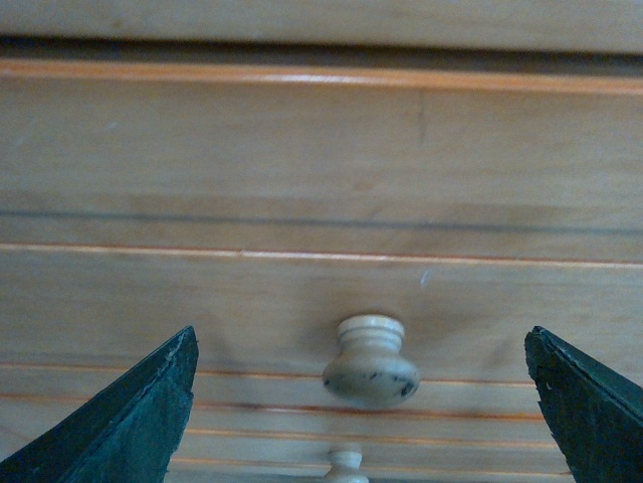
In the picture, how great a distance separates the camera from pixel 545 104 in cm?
5.9

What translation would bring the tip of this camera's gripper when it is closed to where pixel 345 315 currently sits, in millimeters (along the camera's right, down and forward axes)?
(-2, -5, 2)

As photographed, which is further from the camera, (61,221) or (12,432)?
(12,432)

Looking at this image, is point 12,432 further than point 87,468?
Yes

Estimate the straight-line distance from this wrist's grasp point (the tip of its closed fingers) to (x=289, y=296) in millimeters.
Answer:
19

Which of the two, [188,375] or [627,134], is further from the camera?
[188,375]

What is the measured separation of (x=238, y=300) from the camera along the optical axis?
0.327ft

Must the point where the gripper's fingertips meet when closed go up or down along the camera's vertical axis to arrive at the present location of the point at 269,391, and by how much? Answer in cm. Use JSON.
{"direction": "down", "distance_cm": 3.1}

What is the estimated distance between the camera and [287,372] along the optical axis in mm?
132

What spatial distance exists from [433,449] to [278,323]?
0.454ft

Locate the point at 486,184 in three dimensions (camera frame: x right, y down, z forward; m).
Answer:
(0.029, -0.011, 0.069)

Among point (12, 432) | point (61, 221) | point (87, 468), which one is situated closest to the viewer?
point (87, 468)

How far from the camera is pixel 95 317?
0.108 meters

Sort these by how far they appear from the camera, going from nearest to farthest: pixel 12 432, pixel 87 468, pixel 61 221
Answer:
pixel 87 468
pixel 61 221
pixel 12 432

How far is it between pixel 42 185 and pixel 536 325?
0.384 feet

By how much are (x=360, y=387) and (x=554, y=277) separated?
5.1 centimetres

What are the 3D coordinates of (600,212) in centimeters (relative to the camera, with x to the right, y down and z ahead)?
(5.2, -0.6, 7.4)

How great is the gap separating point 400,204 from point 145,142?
0.149 feet

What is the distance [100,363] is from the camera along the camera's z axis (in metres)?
0.131

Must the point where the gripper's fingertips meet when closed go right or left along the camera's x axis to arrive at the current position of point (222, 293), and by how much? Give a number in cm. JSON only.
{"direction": "left", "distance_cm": 3.2}

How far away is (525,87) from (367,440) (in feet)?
0.582

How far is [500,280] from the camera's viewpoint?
9.1 cm

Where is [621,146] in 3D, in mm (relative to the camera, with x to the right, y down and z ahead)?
(48, -16, 63)

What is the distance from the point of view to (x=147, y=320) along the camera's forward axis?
0.109m

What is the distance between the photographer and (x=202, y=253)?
0.087 metres

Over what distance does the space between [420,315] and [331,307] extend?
0.023 m

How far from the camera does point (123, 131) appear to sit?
0.064 m
